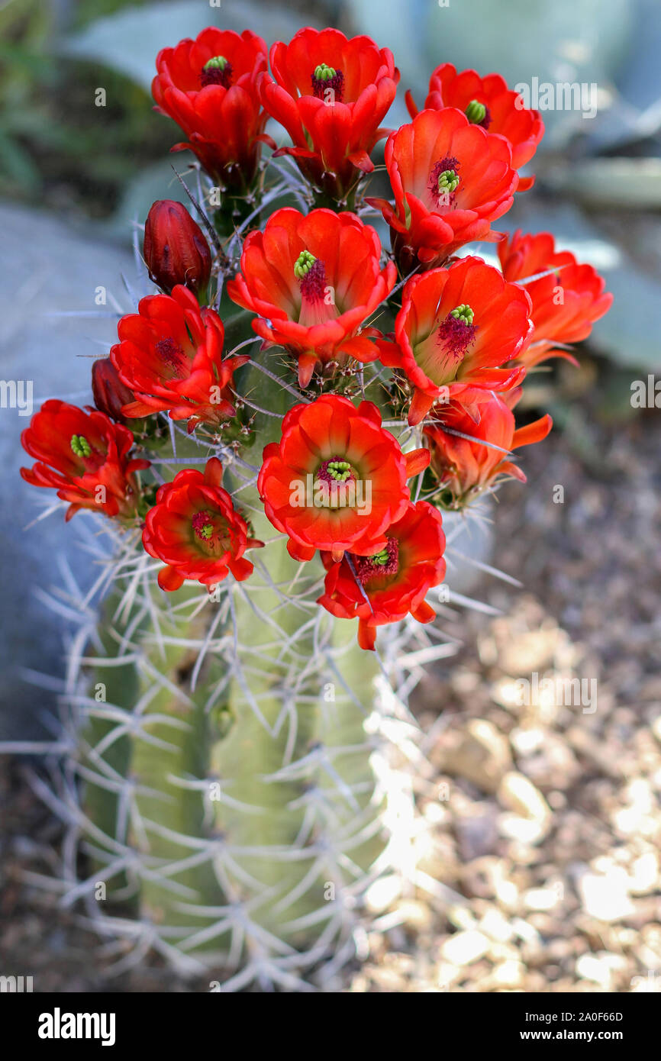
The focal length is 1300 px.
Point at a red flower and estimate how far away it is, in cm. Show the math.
Position in the image: (314, 285)
Edges: (285, 209), (342, 358)
Size in the image = √((342 − 285)² + (358 − 209)²) = 160 px
Real size ≈ 4.6 cm
Depth = focal length × real size / size in the image = 1300 × 4.6 / 160 = 37.4 cm
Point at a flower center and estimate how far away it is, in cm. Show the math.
Position in the image: (314, 291)
Edges: (306, 250), (320, 324)
Size in the image = √((320 − 306)² + (324 − 250)²) = 75 px
Real size ≈ 2.2 cm
Depth = focal length × real size / size in the image = 1300 × 2.2 / 75 = 38.1 cm
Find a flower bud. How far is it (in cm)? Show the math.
Position in the image: (175, 248)
Edges: (158, 200), (195, 294)
Size in the image = √((195 − 158)² + (294 − 200)²) = 101 px
Real size ≈ 3.1 cm
Depth = focal length × real size / size in the image = 1300 × 3.1 / 101 = 39.9 cm
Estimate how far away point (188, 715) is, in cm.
51.8
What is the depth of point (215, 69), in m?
0.419
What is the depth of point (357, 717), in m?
0.547
